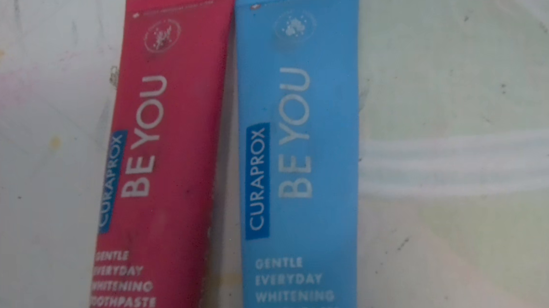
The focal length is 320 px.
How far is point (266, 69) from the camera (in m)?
0.101
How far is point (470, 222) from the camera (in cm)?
10.5
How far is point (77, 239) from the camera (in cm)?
12.1
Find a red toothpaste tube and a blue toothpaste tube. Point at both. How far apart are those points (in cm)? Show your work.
Red toothpaste tube: pixel (157, 194), depth ~ 10.0 cm
Blue toothpaste tube: pixel (298, 194), depth ~ 9.1 cm
Difference in the image plane ~ 4.3 cm
Depth difference = 10.0 - 9.1 = 0.9 cm
Straight-line distance = sqrt(difference in the image plane**2 + depth difference**2) = sqrt(4.3**2 + 0.9**2) = 4.4 cm
